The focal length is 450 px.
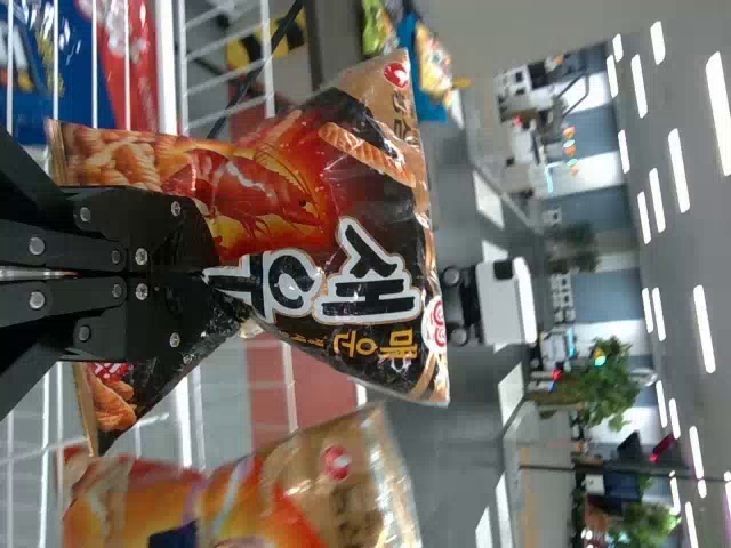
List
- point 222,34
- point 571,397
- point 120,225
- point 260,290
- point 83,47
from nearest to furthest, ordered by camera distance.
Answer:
point 120,225 < point 260,290 < point 83,47 < point 222,34 < point 571,397

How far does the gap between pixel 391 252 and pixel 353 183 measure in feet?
0.09

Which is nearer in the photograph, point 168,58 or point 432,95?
point 168,58

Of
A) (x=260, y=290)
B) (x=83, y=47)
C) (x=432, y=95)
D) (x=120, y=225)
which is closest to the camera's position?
(x=120, y=225)

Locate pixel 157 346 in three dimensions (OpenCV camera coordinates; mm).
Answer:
(-66, 23, 138)

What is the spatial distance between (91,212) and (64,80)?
26.5 cm

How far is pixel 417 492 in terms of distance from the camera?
3329 mm

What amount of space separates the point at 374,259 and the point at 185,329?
6.8 centimetres

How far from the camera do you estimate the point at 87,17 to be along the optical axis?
1.035ft

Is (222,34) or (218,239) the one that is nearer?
(218,239)

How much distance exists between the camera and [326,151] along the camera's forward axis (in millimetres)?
160

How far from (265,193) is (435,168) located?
14.757ft

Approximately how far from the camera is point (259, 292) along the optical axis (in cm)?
16.0

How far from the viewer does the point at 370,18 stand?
114.6cm

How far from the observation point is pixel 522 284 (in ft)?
12.60

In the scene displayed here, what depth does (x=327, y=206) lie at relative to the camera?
16.0cm

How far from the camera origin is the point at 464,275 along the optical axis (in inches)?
160.37

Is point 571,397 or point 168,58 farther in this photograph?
point 571,397

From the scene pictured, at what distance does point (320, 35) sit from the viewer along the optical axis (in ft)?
3.20

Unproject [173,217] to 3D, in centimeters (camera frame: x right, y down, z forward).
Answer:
(-6.4, -1.8, 14.6)

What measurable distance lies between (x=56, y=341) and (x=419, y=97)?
139.1cm

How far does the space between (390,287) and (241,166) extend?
0.07m

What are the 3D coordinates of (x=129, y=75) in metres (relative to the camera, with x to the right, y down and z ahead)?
(-0.181, -0.147, 0.335)
